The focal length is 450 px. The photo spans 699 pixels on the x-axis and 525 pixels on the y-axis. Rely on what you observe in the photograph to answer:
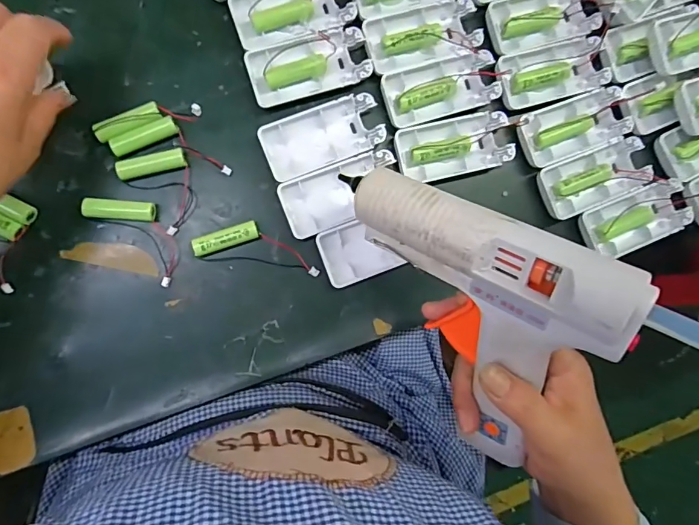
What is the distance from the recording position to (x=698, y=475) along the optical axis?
1.233 m

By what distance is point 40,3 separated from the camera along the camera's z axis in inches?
12.96

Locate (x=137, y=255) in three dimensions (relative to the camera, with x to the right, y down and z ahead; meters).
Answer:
(-0.163, -0.006, 0.340)

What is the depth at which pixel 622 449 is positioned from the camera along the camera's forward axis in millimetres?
1183

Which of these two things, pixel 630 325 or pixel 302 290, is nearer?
pixel 630 325

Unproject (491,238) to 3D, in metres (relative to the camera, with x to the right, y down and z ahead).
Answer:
(0.077, -0.014, 0.247)

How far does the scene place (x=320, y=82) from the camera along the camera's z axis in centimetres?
35.4

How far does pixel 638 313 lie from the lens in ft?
0.701

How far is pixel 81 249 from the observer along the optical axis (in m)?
0.335

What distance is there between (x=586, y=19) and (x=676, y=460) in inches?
51.86

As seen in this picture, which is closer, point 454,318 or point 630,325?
point 630,325

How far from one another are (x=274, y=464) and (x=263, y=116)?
0.248m

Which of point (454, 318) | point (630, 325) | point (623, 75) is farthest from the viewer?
point (623, 75)

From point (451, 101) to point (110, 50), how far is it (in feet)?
0.892

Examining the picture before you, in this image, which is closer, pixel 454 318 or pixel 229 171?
pixel 454 318

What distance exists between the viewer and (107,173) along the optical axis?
33.6 centimetres

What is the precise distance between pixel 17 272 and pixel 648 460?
1.523 m

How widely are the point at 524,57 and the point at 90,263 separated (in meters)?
0.382

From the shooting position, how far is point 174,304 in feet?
1.131

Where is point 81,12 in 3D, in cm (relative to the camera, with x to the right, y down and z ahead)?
(-20.7, -19.3, 33.5)

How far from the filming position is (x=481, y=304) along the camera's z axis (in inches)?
10.62

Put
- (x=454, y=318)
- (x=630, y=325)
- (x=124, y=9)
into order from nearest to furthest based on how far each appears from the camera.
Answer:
(x=630, y=325)
(x=454, y=318)
(x=124, y=9)

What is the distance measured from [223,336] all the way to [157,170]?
0.137m
